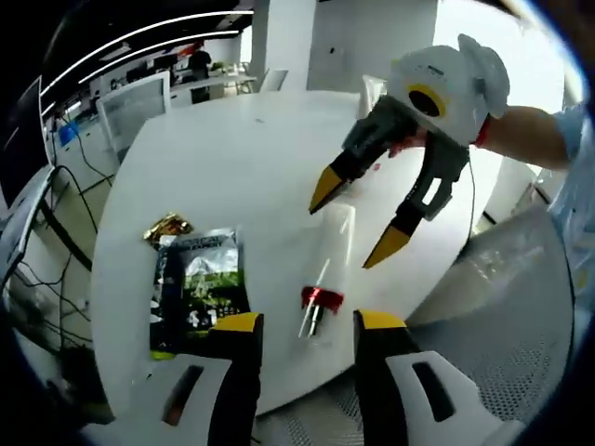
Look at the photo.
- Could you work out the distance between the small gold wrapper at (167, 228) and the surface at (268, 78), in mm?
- Around 1738 millimeters.
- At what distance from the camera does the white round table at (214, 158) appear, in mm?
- I'd say 370 millimeters.
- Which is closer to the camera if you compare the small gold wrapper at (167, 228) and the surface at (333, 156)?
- The small gold wrapper at (167, 228) is the nearer one.
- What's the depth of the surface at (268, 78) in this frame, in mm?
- About 1392 millimeters from the camera.
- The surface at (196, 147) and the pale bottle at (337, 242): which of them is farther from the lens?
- The surface at (196, 147), I'd say.
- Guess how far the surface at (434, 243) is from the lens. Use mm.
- That's 250 millimeters.
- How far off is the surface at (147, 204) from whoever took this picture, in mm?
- The camera is 263 millimeters from the surface at (147, 204).
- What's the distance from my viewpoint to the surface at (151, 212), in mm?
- I'd estimate 253 millimeters.
